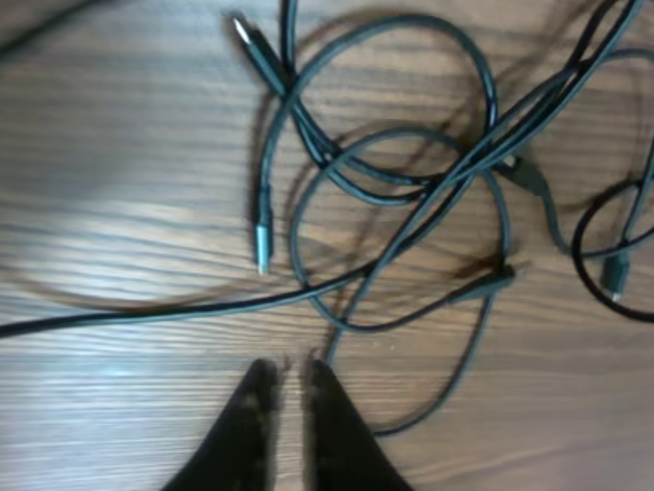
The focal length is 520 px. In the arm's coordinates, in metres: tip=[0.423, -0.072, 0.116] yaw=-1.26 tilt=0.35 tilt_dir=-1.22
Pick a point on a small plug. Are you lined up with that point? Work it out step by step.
Small plug: at (619, 263)
Where the gripper would land: (188, 162)
Error right in the image ≈ 0.249 m
Error up in the image ≈ -0.094 m
Image right, in the arm's axes = (cos(yaw), sin(yaw)) = (cos(-1.26), sin(-1.26)) = (0.306, -0.952)
Image up, in the arm's axes = (-sin(yaw), cos(yaw)) = (0.952, 0.306)
Move = error right · image right + error up · image up = 0.249 · (0.306, -0.952) + (-0.094) · (0.952, 0.306) = (-0.013, -0.266) m
New position = tip + move = (0.423, -0.072) + (-0.013, -0.266) = (0.410, -0.338) m
Distance to move = √((-0.013)² + (-0.266)²) = 0.266 m
Lined up (within 0.02 m)? 0.266 ≥ 0.02, so no
